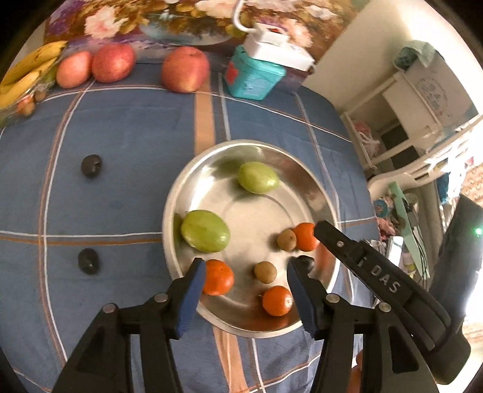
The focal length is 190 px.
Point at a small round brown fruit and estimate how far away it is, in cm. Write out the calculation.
Pixel: (265, 272)
Edges: (258, 279), (273, 264)
Apparent span = √((273 - 258)² + (279 - 264)²) = 21 px
Real span ≈ 2.3 cm
Depth = focal length × real span / apparent span = 190 × 2.3 / 21 = 20.8 cm
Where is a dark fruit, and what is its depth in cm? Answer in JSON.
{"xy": [91, 164], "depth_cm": 14.2}
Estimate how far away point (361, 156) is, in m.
0.466
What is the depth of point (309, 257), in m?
0.226
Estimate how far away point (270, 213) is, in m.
0.242
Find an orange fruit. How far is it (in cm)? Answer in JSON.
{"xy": [220, 277], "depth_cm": 16.3}
